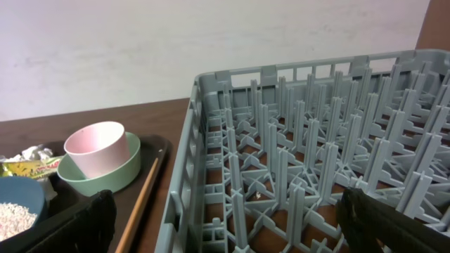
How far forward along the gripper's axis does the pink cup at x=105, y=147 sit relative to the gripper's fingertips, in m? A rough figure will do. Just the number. 0.18
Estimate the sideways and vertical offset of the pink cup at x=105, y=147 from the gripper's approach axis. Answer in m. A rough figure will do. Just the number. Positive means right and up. (-0.15, -0.07)
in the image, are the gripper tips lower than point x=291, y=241 no
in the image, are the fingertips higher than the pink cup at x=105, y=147 no
